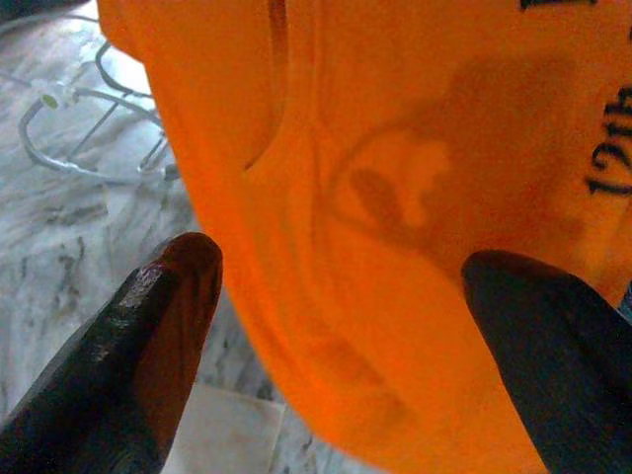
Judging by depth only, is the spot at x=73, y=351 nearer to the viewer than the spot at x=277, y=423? Yes
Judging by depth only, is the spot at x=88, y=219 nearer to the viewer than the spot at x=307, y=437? No
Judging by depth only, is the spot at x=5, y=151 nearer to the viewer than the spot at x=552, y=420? No
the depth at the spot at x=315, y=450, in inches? 26.3 in
